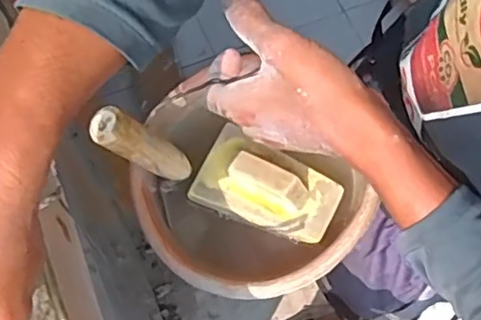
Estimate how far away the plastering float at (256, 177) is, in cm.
59.4
